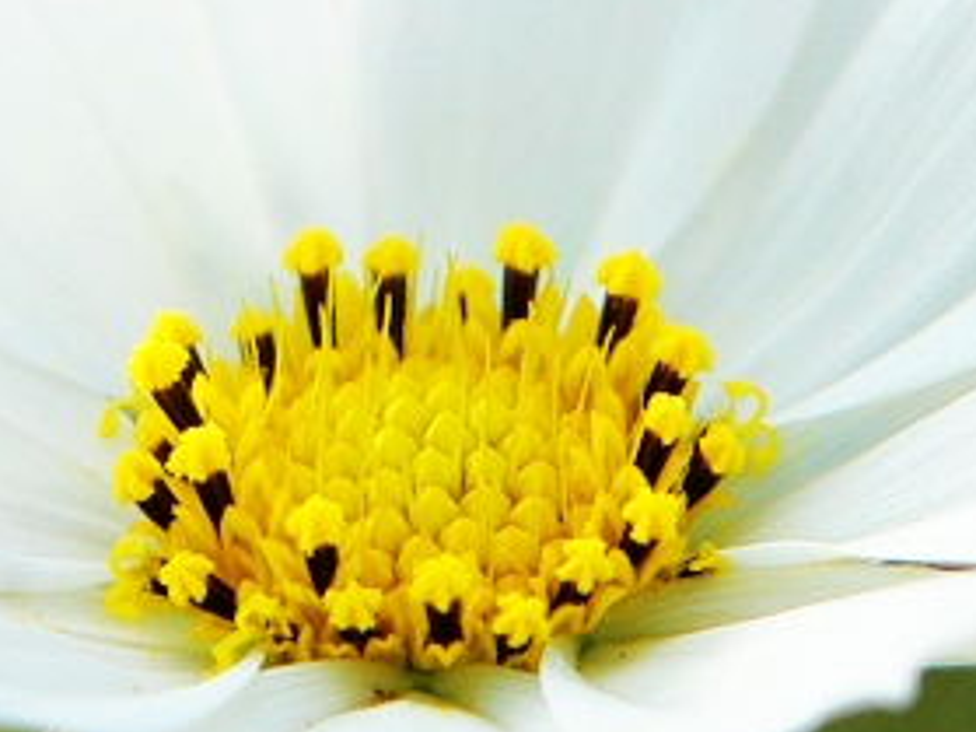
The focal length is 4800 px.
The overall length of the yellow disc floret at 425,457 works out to 1.8 cm.
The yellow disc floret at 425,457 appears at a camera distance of 13.7 cm.
